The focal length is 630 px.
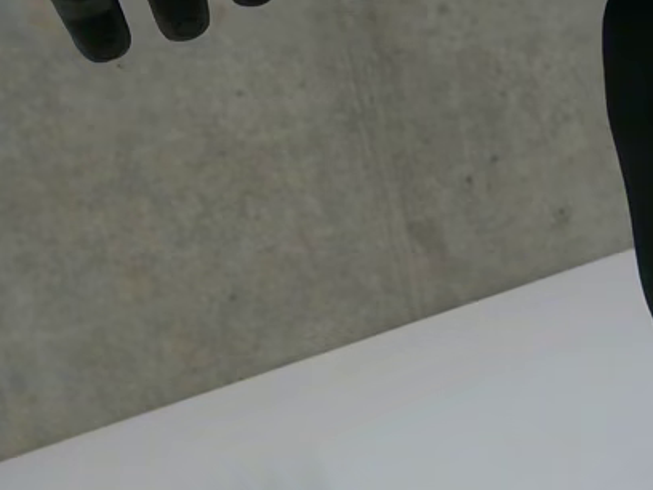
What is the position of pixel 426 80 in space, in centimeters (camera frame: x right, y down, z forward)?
(11.7, -19.2, 72.2)

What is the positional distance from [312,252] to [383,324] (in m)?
0.129

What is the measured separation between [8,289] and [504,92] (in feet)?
1.973

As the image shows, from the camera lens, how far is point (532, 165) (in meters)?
0.768

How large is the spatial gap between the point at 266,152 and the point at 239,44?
12.0cm

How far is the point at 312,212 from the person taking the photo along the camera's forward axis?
0.735 meters

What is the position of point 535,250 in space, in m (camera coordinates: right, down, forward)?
(0.271, 0.007, 0.795)

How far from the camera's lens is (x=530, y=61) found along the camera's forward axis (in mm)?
738

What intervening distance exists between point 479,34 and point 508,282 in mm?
311

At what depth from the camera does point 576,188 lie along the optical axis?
0.785 metres

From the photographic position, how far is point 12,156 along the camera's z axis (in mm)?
668

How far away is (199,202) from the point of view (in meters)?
0.710

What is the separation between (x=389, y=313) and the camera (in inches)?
30.67

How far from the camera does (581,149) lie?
775mm

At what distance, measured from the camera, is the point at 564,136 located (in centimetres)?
76.7

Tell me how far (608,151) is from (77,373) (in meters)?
0.697

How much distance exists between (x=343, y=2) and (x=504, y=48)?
0.660 feet

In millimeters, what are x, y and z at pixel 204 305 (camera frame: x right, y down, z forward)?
(-139, 69, 737)
